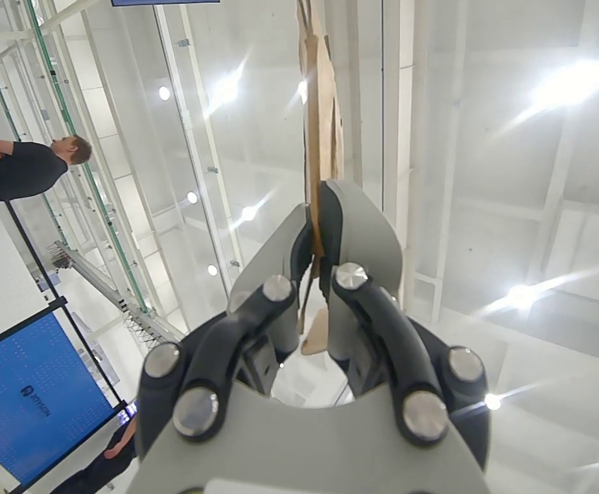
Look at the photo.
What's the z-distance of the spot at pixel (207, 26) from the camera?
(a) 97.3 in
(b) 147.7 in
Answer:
b
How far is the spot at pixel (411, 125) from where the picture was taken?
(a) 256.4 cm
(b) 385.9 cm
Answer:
b
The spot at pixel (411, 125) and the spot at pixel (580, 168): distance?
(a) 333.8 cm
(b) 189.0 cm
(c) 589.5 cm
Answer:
b
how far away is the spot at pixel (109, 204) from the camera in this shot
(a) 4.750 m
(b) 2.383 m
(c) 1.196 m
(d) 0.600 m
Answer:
a
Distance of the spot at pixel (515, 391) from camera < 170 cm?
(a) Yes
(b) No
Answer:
b
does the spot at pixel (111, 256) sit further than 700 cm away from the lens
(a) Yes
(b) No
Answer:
b
